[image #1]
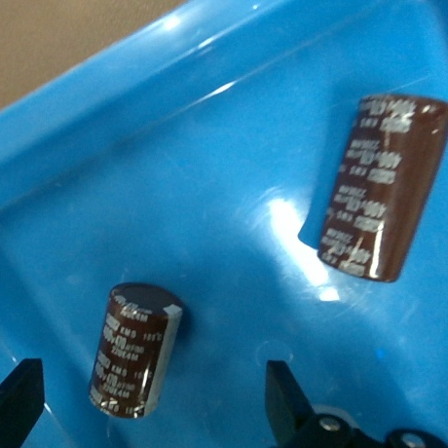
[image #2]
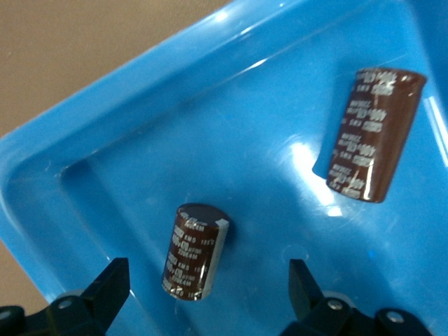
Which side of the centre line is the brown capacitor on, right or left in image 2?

right

